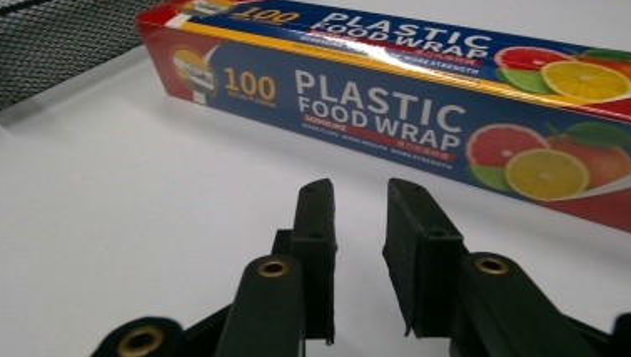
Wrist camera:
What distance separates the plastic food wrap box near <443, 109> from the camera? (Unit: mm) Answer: The depth is 158 mm.
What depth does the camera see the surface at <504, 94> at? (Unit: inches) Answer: That's 5.5 in.
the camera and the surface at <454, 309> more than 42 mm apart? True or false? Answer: true
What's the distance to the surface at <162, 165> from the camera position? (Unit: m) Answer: It's roughly 0.208 m from the lens.
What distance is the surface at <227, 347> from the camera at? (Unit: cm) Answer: Approximately 5.1 cm.
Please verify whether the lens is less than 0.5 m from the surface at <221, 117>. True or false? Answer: true
